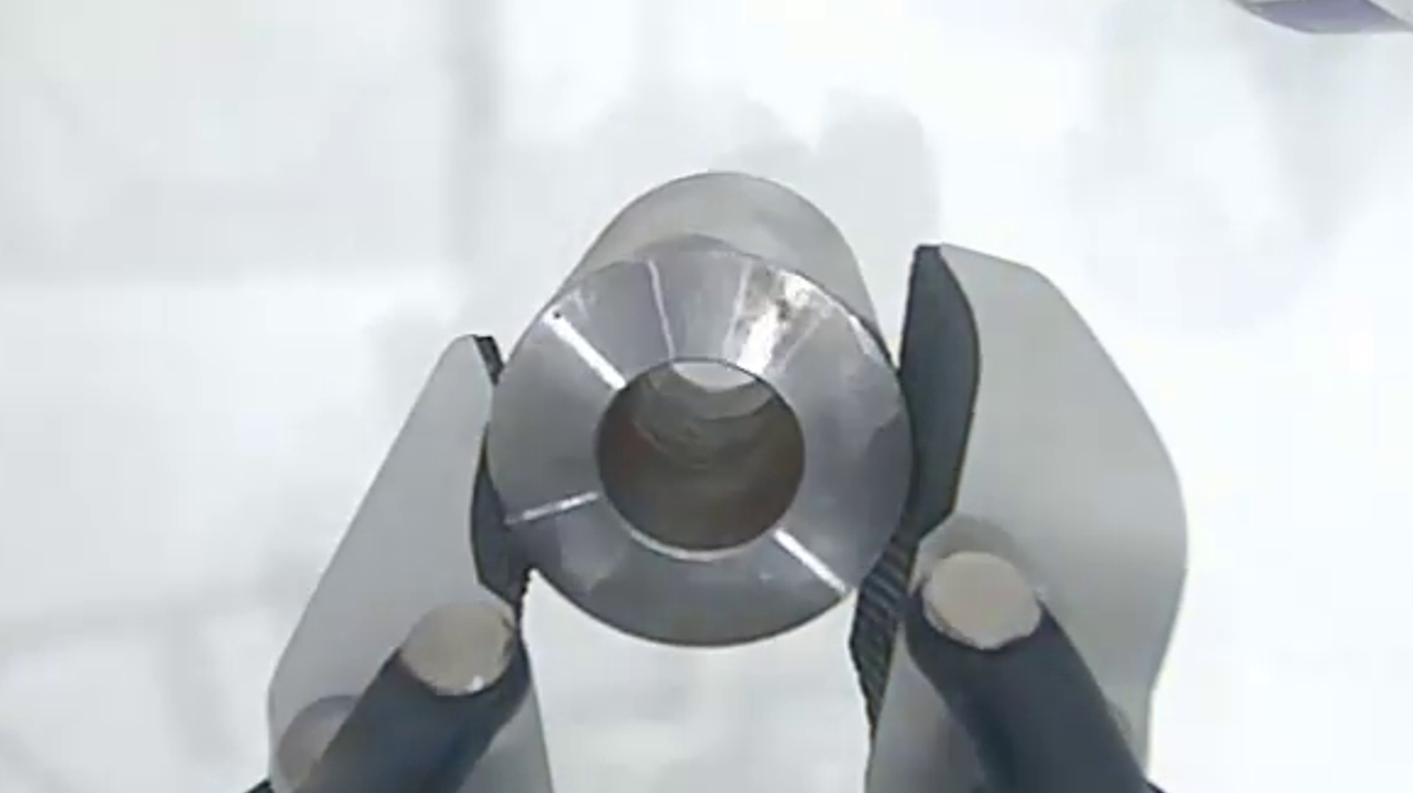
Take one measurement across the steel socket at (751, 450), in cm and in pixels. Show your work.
Physical span ≈ 3.5 cm
Opposite edges: (555, 295), (879, 551)
Apparent span = √((879 − 555)² + (551 − 295)²) = 413 px
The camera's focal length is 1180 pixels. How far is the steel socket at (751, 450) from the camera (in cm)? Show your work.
Depth = focal length × physical span ÷ apparent span = 1180 × 3.5 ÷ 413 = 10.0 cm
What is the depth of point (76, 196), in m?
0.178
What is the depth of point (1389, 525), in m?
0.185
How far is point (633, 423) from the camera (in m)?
0.107
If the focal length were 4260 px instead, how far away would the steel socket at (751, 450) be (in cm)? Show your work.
Depth = focal length × physical span ÷ apparent span = 4260 × 3.5 ÷ 413 = 36.1 cm
